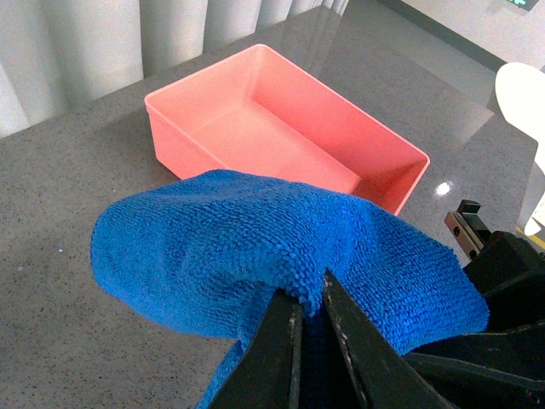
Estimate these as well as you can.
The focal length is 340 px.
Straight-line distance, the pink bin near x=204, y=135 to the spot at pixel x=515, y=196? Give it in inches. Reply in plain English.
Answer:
I'd say 24.3 in.
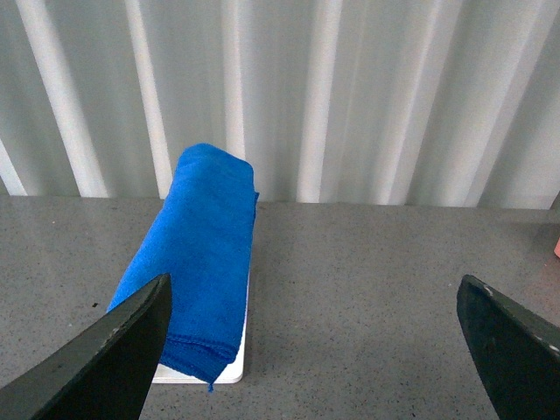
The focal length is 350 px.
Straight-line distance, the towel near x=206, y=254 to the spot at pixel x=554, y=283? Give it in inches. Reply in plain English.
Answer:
I'd say 21.2 in.
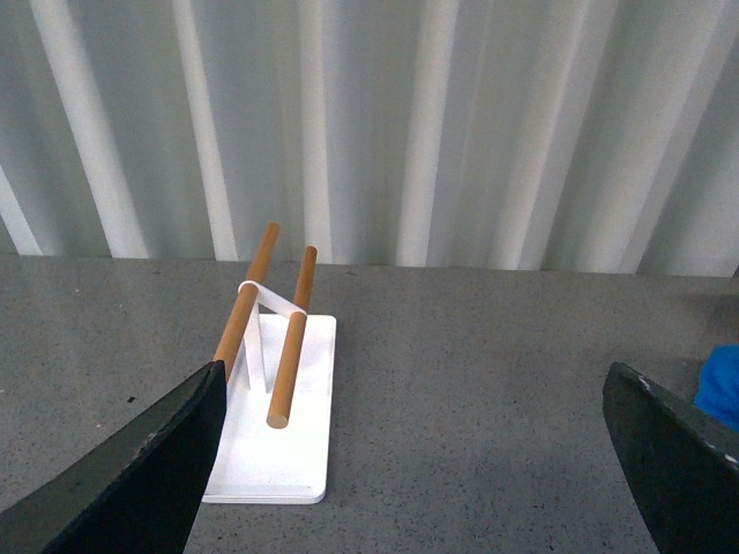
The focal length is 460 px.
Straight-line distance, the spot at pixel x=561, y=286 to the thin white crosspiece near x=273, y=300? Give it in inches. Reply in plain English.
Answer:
I'd say 18.3 in.
